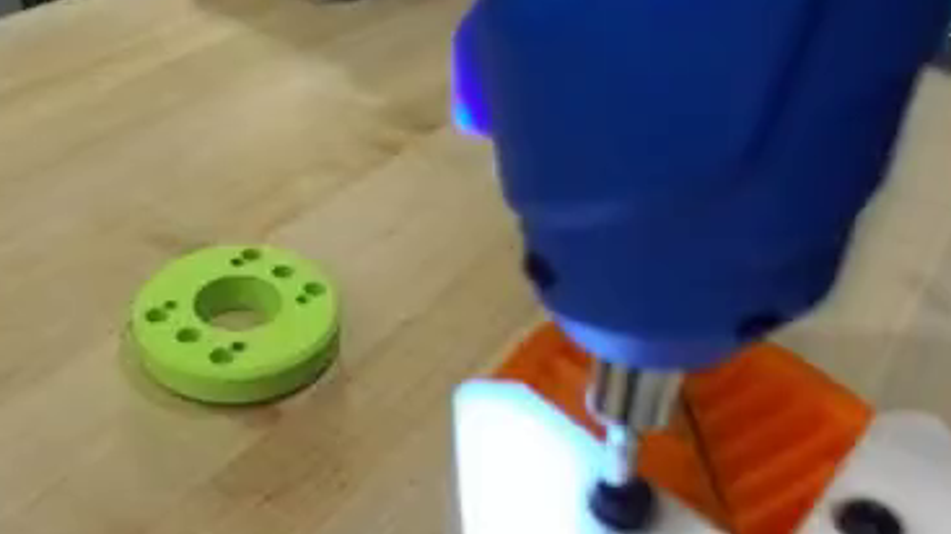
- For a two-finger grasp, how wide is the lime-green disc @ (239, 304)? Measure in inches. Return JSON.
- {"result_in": 3.4}
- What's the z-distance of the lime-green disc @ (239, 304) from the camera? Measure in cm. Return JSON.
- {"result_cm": 42.9}
